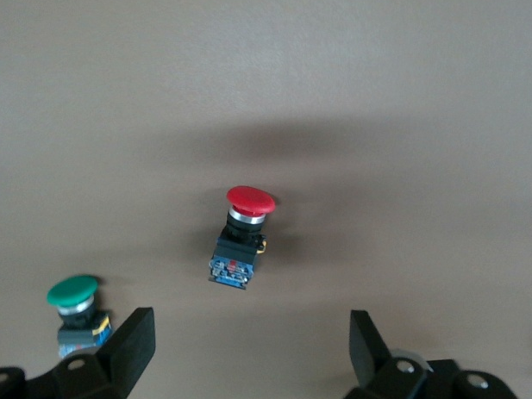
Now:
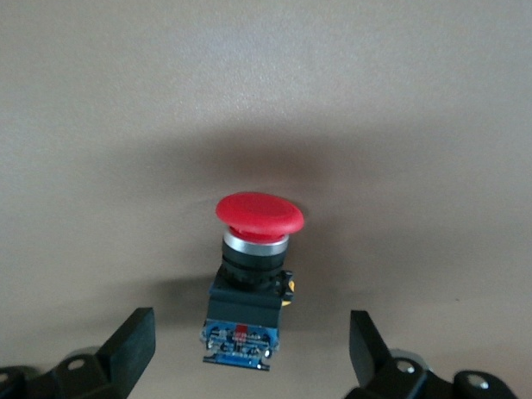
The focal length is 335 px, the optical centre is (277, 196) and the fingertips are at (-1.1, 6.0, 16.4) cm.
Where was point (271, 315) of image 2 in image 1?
[250, 257]
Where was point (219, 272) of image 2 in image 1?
[224, 230]
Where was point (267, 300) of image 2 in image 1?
[249, 249]
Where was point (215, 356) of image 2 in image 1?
[215, 277]
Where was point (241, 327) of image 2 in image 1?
[233, 262]
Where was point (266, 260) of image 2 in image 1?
[251, 226]
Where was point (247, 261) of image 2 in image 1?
[240, 225]
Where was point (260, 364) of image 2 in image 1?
[241, 285]
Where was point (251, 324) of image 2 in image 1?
[238, 261]
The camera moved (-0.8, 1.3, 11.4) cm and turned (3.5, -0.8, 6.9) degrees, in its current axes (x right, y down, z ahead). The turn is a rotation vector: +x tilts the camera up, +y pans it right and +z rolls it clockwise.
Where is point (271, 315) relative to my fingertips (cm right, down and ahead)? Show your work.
In image 1: (250, 257)
Lens distortion: small
Without the rotation = (250, 257) rotated by (-3.5, 0.8, -6.9) degrees = (263, 281)
Disparity in y = 281 − 315 = -34 px
Pixels from centre = 281 − 196 = 85 px
Depth = (focal length × move down − pixels from centre × move ahead) / disparity = (335 × 1.3 − 85 × 11.4) / (-34) = (435.5 − 969) / (-34) = -533.5 / (-34) = 15.7 cm
Right of the camera = (x − centre x) × depth / focal length = (271 − 277) × 15.7 / 335 = -0.3 cm
Down from the camera = (y − centre y) × depth / focal length = (315 − 196) × 15.7 / 335 = 5.6 cm
Offset = (right, down, depth) − fingertips = (-0.3, 5.6, 15.7) − (-1.1, 6.0, 16.4) = (0.8, -0.4, -0.7) cm
Between the fingers? yes
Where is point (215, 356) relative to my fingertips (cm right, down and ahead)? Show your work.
In image 1: (215, 277)
Lens distortion: small
Without the rotation = (215, 277) rotated by (-3.5, 0.8, -6.9) degrees = (230, 305)
Disparity in y = 305 − 356 = -51 px
Pixels from centre = 305 − 196 = 109 px
Depth = (focal length × move down − pixels from centre × move ahead) / disparity = (335 × 1.3 − 109 × 11.4) / (-51) = (435.5 − 1242.6) / (-51) = -807.1 / (-51) = 15.8 cm
Right of the camera = (x − centre x) × depth / focal length = (215 − 277) × 15.8 / 335 = -2.9 cm
Down from the camera = (y − centre y) × depth / focal length = (356 − 196) × 15.8 / 335 = 7.5 cm
Offset = (right, down, depth) − fingertips = (-2.9, 7.5, 15.8) − (-1.1, 6.0, 16.4) = (-1.8, 1.5, -0.6) cm
Between the fingers? maybe
